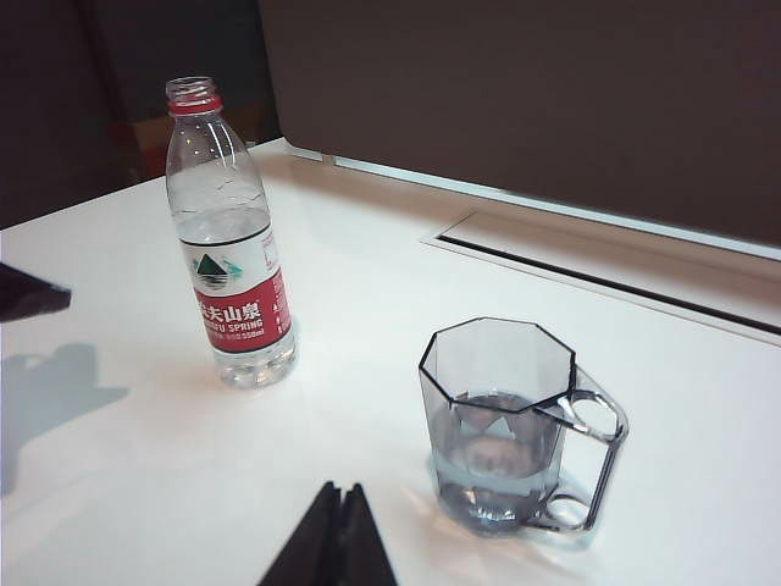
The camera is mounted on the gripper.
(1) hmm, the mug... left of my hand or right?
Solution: Right.
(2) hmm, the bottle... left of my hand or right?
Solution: Left.
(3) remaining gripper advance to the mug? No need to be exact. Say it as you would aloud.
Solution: Eight inches.
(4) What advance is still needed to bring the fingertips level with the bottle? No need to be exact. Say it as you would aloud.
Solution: Eleven inches.
